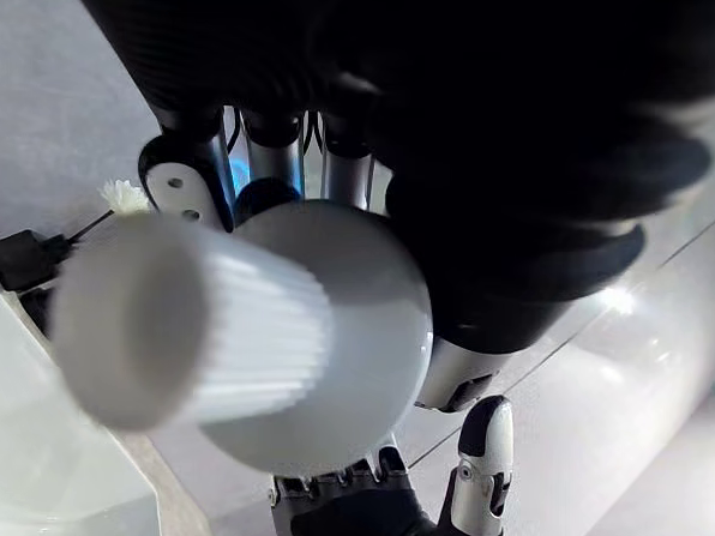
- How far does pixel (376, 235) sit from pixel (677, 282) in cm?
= 128.8
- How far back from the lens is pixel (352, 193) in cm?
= 12.1
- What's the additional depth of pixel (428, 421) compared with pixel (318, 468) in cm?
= 72.4
